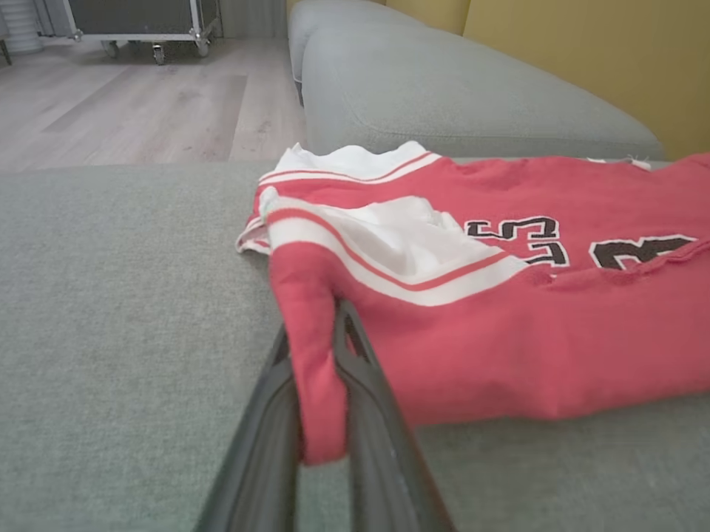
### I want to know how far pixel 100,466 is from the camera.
about 11.6 cm

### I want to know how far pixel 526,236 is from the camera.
about 24.3 cm

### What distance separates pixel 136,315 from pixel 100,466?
about 7.3 cm

